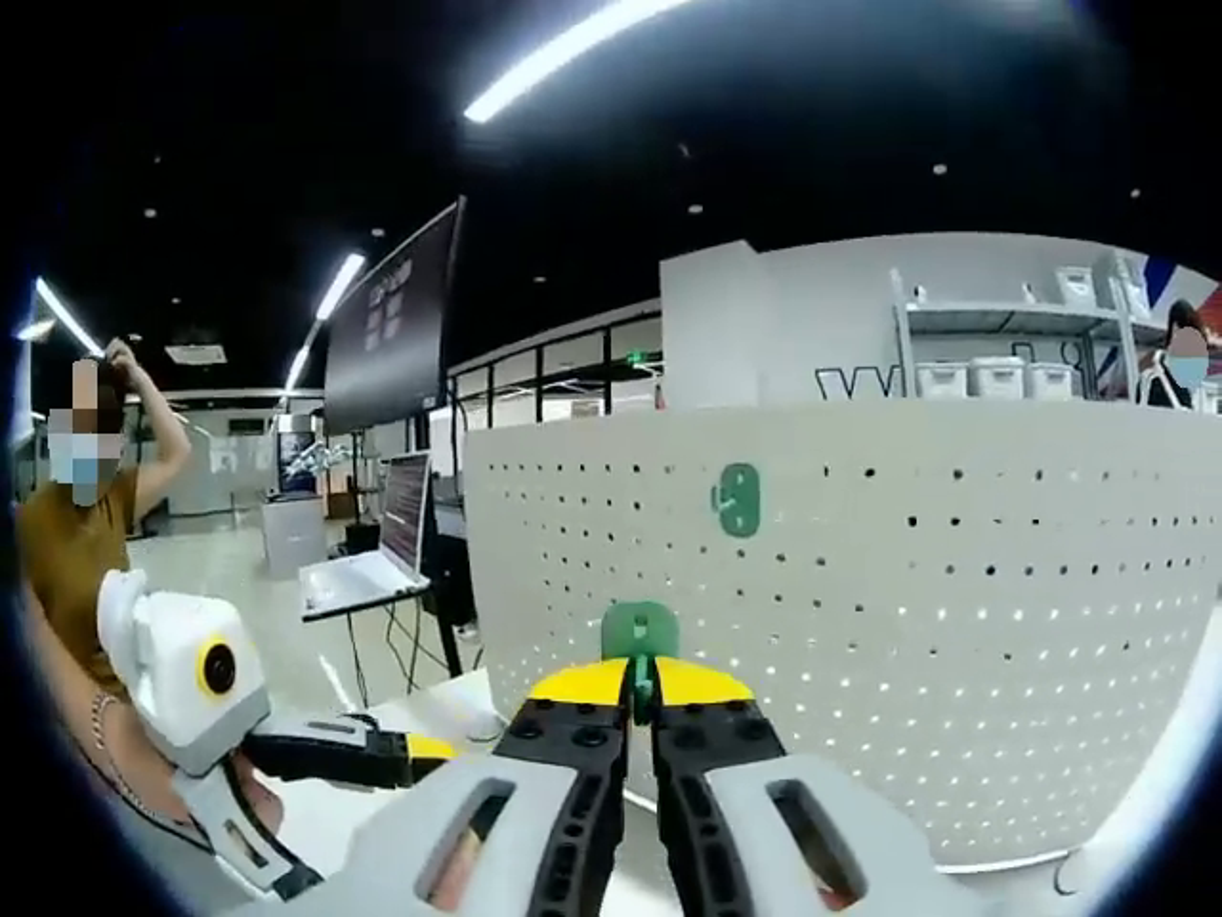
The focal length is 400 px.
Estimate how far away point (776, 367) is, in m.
2.59
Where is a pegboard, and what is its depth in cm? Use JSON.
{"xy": [858, 574], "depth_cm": 19.6}
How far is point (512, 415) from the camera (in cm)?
478.3
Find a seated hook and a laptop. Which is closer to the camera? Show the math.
Seated hook: at (736, 497), depth ≈ 24.0 cm
Laptop: at (373, 562), depth ≈ 76.6 cm
Comparison: 24.0 < 76.6
Answer: seated hook
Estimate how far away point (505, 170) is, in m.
1.86
